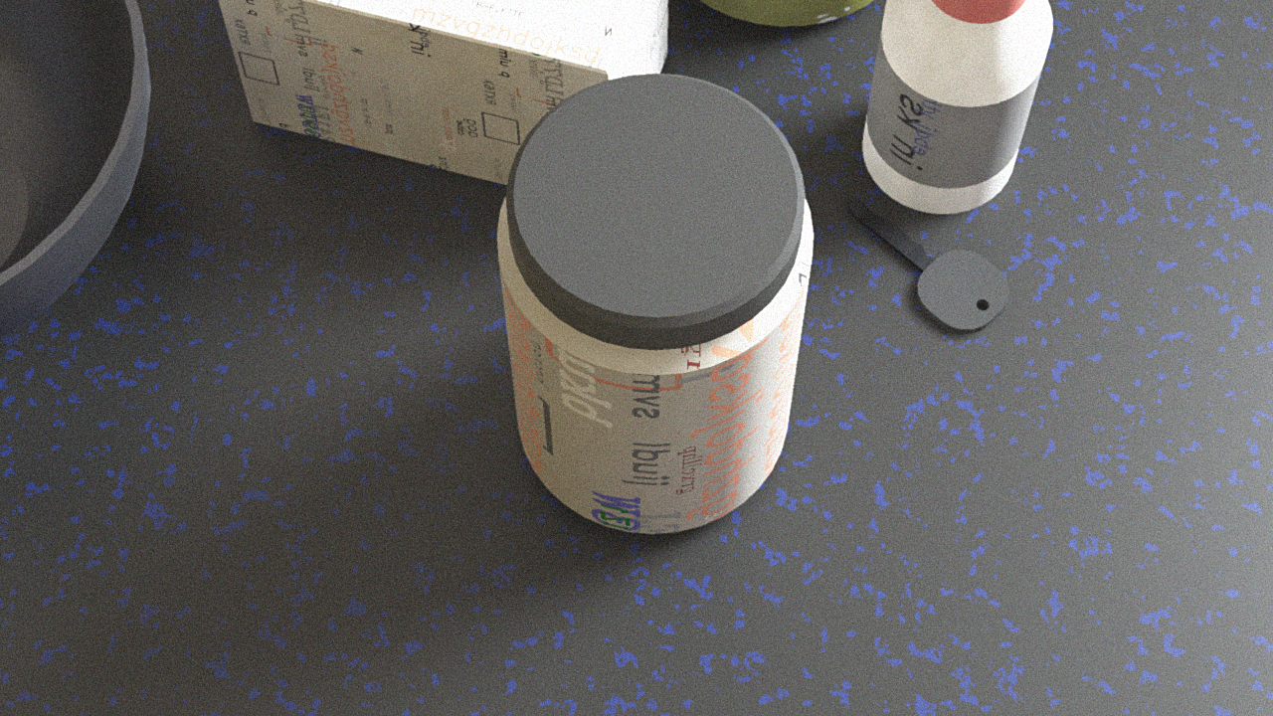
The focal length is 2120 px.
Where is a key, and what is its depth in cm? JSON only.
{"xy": [945, 277], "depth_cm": 64.6}
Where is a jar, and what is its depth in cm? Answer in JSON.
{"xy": [653, 298], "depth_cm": 50.2}
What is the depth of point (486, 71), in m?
0.611
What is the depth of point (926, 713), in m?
0.586
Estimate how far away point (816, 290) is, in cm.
64.8
